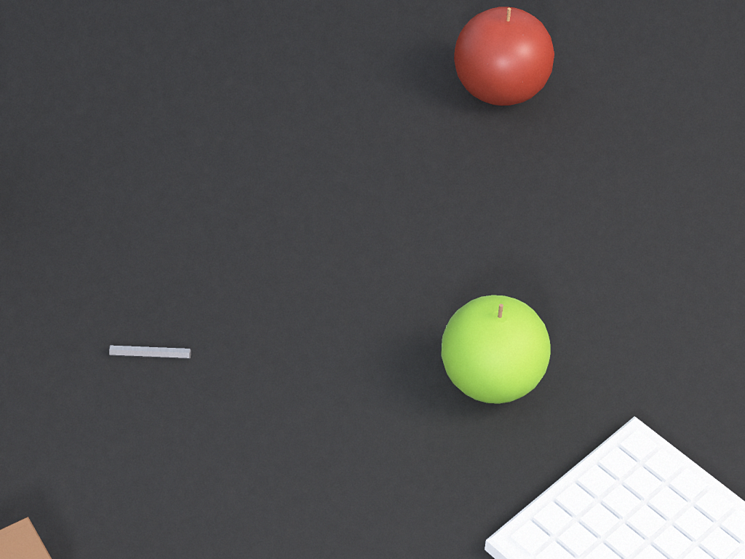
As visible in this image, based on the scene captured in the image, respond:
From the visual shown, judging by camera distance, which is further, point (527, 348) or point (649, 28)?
point (649, 28)

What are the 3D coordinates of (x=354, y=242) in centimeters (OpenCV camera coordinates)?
(-1.2, -2.5, 107.7)

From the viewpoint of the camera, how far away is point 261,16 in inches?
48.60

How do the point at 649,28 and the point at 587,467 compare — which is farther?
the point at 649,28

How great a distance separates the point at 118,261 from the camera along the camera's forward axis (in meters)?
1.060

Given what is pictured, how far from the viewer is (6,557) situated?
2.821 ft

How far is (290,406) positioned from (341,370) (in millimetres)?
42

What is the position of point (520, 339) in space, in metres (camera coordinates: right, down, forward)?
(0.088, 0.036, 0.949)

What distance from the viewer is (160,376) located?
3.268 feet

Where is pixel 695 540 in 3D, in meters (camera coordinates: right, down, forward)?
(0.183, 0.148, 0.906)

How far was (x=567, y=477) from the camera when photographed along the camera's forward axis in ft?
3.069

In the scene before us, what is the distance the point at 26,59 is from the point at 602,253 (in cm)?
45.4

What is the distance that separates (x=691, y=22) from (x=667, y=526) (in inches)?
18.85

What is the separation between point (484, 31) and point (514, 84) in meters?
0.043

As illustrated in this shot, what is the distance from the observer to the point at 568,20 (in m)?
1.240

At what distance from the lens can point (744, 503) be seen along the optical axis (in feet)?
3.038

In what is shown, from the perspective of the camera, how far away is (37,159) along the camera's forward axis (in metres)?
1.123

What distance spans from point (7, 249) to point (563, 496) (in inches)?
16.04

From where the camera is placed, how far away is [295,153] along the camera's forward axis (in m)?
1.133

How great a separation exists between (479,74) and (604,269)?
0.568 feet
